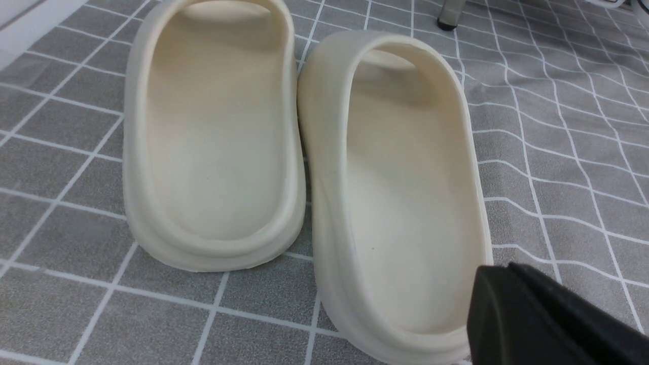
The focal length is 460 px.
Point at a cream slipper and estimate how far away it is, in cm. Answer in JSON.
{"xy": [395, 178], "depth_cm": 28.1}
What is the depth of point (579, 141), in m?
0.388
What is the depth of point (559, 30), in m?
0.551
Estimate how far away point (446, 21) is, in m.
0.482
